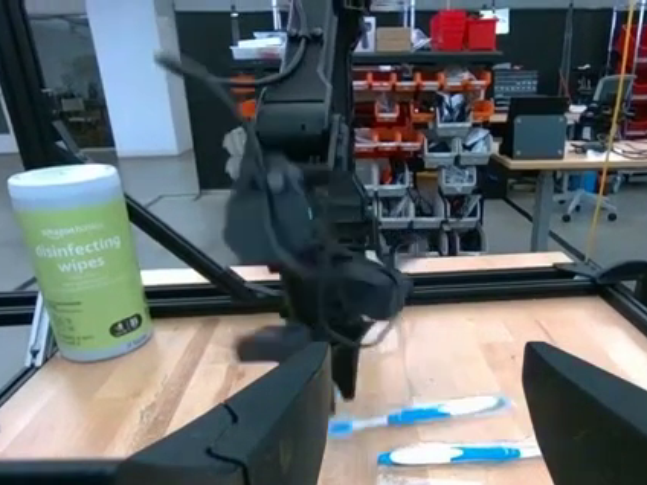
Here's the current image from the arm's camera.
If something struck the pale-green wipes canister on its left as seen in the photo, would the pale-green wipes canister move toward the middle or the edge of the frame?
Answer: The middle
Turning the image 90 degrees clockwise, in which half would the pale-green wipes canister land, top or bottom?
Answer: Top
